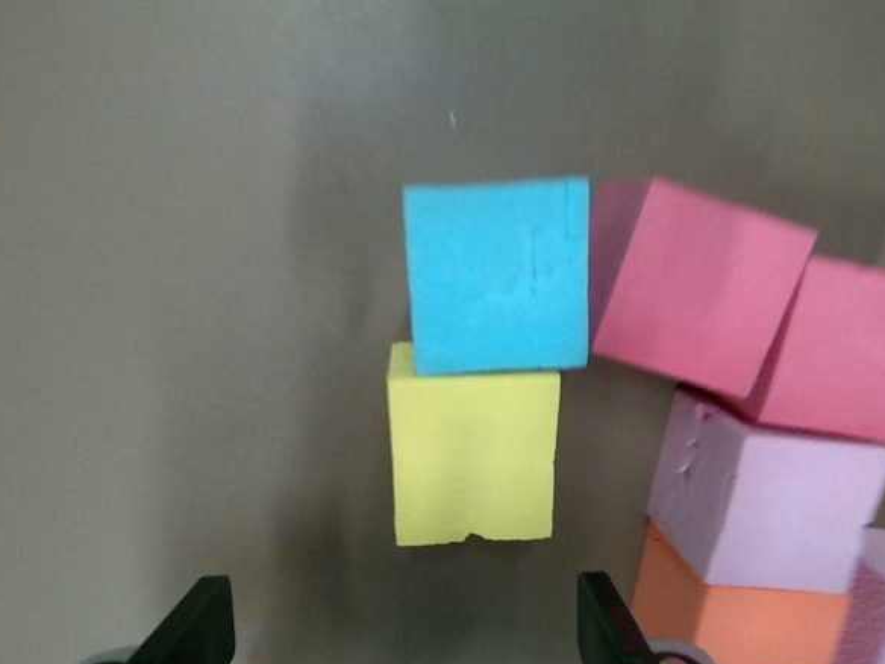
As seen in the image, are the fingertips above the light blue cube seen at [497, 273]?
No.
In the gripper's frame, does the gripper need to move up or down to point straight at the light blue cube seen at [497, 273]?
For pointing at the light blue cube seen at [497, 273], the required vertical shift in the gripper's own frame is up.
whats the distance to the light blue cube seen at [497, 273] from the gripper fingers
91 mm from the fingertips.
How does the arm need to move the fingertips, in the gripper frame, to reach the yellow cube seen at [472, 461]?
Shift 20 mm right, 25 mm up and 32 mm forward.
